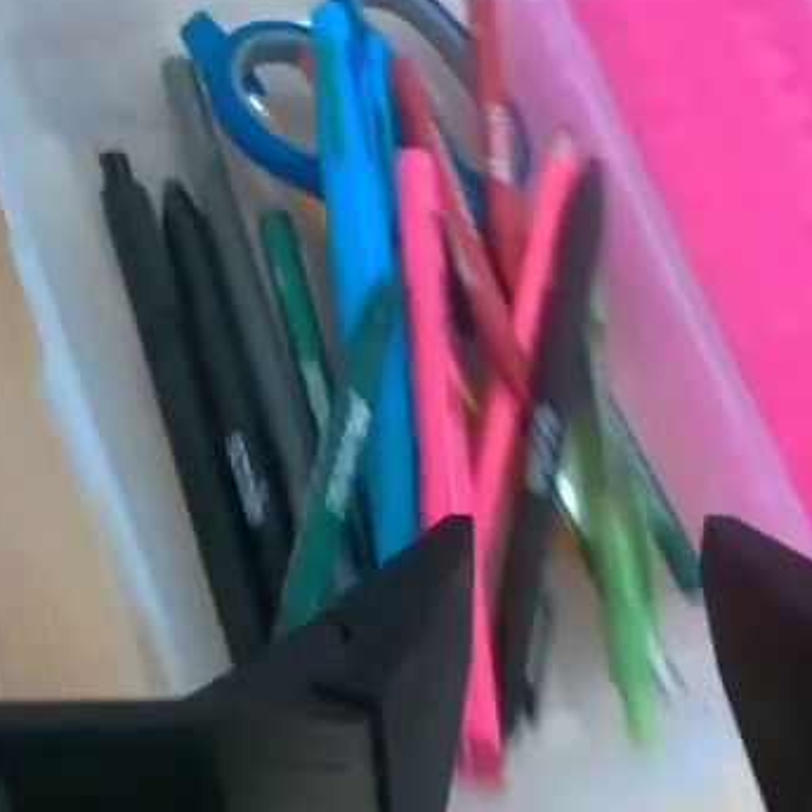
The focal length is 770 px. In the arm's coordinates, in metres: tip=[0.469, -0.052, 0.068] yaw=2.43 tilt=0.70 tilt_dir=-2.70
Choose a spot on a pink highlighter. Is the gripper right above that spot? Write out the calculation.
Pink highlighter: at (433, 364)
Where the gripper would land: (449, 579)
Gap right in the image ≈ -0.012 m
Gap up in the image ≈ 0.043 m
Image right, in the arm's axes = (cos(yaw), sin(yaw)) = (cos(2.43), sin(2.43)) = (-0.757, 0.653)
Image up, in the arm's axes = (-sin(yaw), cos(yaw)) = (-0.653, -0.757)
Move = gap right * image right + gap up * image up = -0.012 * (-0.757, 0.653) + 0.043 * (-0.653, -0.757) = (-0.019, -0.040) m
New position = tip + move = (0.469, -0.052) + (-0.019, -0.040) = (0.450, -0.092) m
Distance to move = sqrt((-0.019)^2 + (-0.040)^2) = 0.044 m
Lined up (within 0.02 m)? 0.044 >= 0.02, so no
